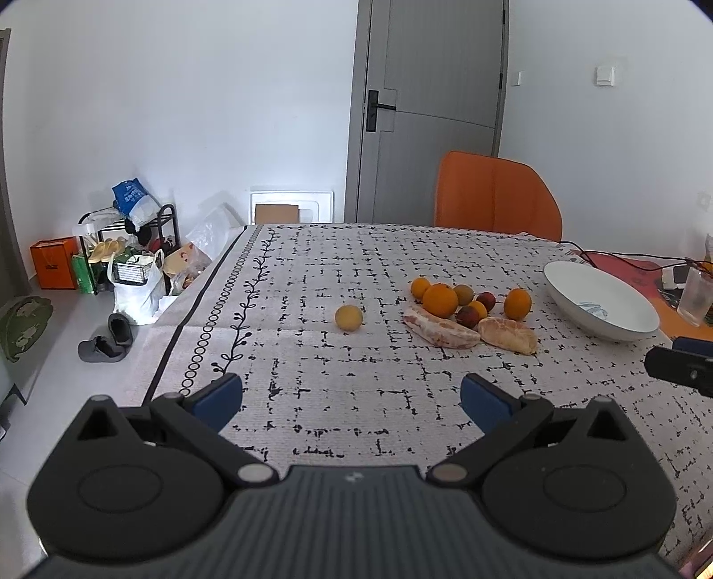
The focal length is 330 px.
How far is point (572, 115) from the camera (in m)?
1.048
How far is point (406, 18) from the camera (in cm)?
131.1
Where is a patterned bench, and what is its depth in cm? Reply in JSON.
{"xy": [311, 276], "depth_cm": 43.6}
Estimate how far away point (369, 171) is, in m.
1.746
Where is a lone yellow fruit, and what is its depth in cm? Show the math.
Pixel: (349, 317)
Opposite edges: (333, 318), (362, 318)
Size in pixels = 362 - 333 = 29 px
True size: about 2.9 cm
Distance = focal length * true size / size in pixels = 330 * 2.9 / 29 = 33.0 cm
